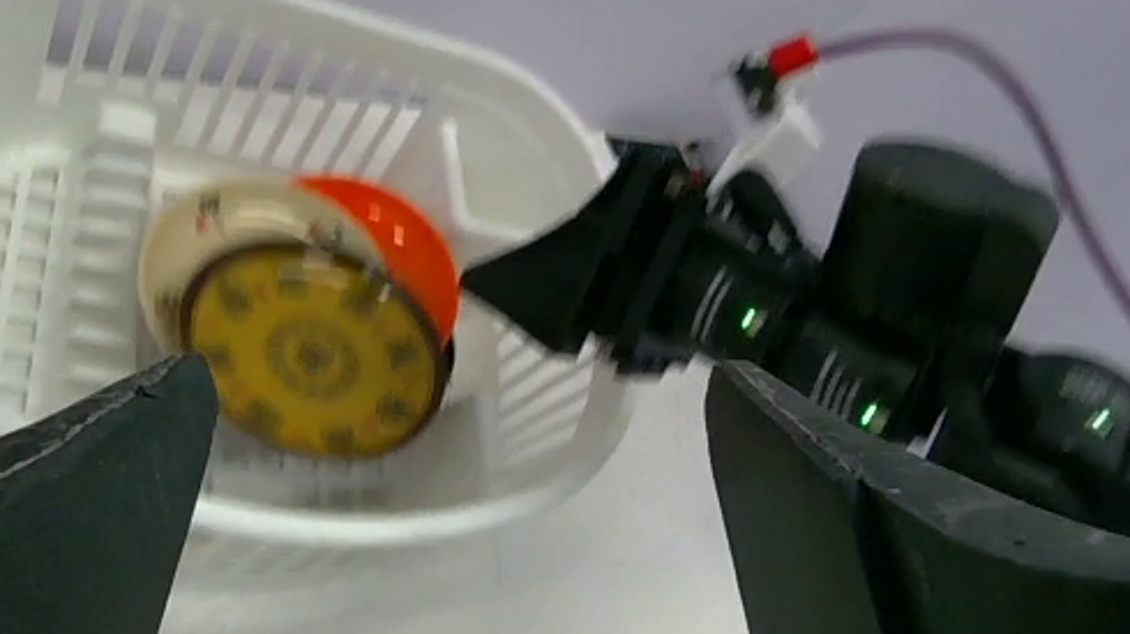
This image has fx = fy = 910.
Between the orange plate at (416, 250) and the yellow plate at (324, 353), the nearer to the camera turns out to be the yellow plate.
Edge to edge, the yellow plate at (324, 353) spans 0.144 m.
